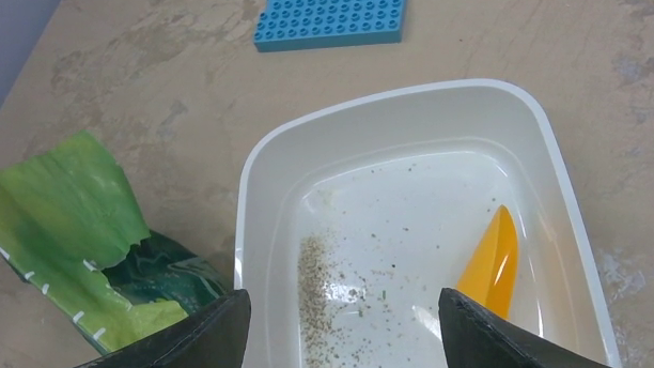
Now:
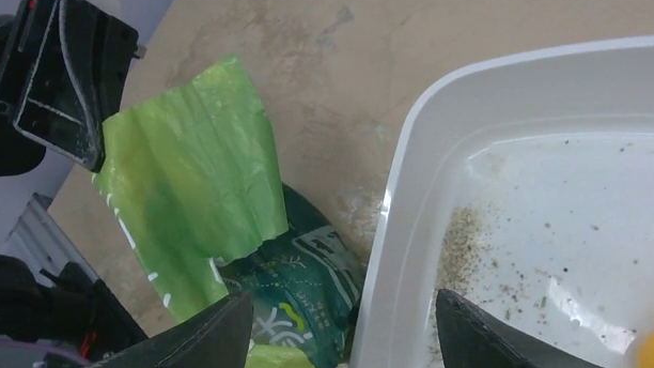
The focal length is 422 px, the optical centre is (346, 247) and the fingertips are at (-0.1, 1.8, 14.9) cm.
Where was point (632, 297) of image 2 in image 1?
[442, 273]
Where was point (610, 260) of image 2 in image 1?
[421, 250]
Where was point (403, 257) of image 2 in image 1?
[266, 287]
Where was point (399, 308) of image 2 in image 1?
[272, 331]
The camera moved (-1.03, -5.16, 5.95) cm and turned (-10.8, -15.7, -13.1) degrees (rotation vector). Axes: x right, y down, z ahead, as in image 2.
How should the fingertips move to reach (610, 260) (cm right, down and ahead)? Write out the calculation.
In image 1: (421, 250)
Lens distortion: small
With the camera's turn undone = (421, 250) rotated by (10.8, 15.7, 13.1) degrees = (558, 200)
Shift in y = 200 - 260 = -60 px
Pixels from centre = 200 - 247 = -47 px
Depth = (focal length * move down - pixels from centre * move ahead) / shift = (422 * (-5.16) - (-47) * 5.95) / (-60) = (-2177.52 - (-279.65)) / (-60) = -1897.87 / (-60) = 31.6 cm
Right of the camera ≈ 20.0 cm
Down from the camera ≈ 1.0 cm
From the fingertips = (right, down, depth) - fingertips = (20.0, 1.0, 31.6) - (-0.1, 1.8, 14.9) = (20.1, -0.8, 16.7) cm
If I closed now, would that point be between the fingertips? no
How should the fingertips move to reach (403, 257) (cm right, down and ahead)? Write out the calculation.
In image 1: (266, 287)
Lens distortion: small
With the camera's turn undone = (266, 287) rotated by (10.8, 15.7, 13.1) degrees = (384, 202)
Shift in y = 202 - 257 = -55 px
Pixels from centre = 202 - 247 = -45 px
Depth = (focal length * move down - pixels from centre * move ahead) / shift = (422 * (-5.16) - (-45) * 5.95) / (-55) = (-2177.52 - (-267.75)) / (-55) = -1909.77 / (-55) = 34.7 cm
Right of the camera = (x - centre x) * depth / focal length = (403 - 346) * 34.7 / 422 = 4.7 cm
Down from the camera = (y - centre y) * depth / focal length = (257 - 247) * 34.7 / 422 = 0.8 cm
From the fingertips = (right, down, depth) - fingertips = (4.7, 0.8, 34.7) - (-0.1, 1.8, 14.9) = (4.8, -1.0, 19.8) cm
If I closed now, would that point be between the fingertips? no
